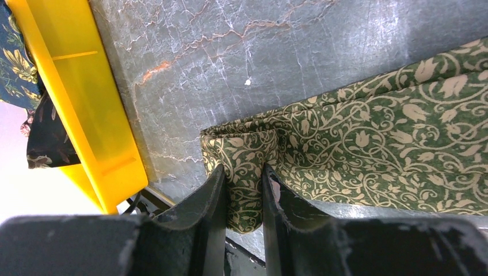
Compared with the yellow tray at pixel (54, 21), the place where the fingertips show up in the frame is lower.
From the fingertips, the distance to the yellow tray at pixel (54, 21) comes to 0.217 metres.
